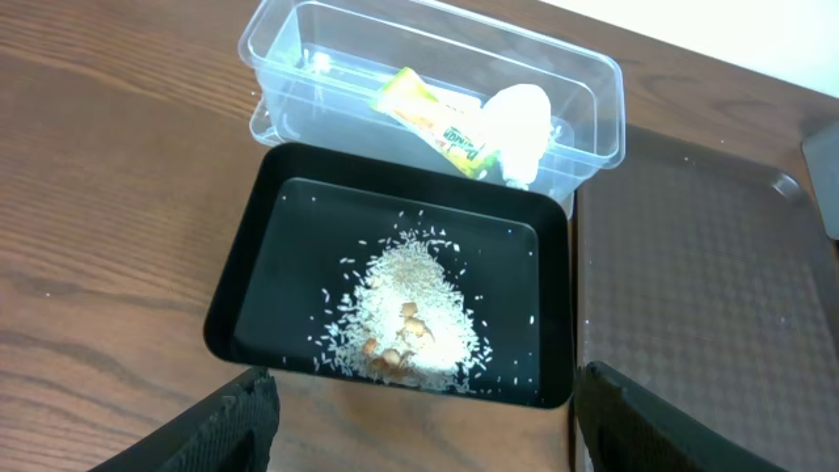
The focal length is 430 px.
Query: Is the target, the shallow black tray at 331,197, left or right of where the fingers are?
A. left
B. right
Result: A. left
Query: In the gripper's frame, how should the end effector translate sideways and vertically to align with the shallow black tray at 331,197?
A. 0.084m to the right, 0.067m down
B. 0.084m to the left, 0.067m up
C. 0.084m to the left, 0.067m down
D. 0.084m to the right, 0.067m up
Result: C. 0.084m to the left, 0.067m down
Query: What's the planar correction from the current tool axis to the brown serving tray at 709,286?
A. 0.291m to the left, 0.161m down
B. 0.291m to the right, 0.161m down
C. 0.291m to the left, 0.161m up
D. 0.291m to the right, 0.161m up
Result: B. 0.291m to the right, 0.161m down
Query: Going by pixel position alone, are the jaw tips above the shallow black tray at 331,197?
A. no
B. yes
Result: A. no
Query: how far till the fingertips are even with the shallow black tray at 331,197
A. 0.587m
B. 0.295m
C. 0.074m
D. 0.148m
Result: B. 0.295m
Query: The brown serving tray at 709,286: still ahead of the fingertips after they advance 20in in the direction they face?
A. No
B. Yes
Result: A. No
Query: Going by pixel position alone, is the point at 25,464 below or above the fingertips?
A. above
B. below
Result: B. below
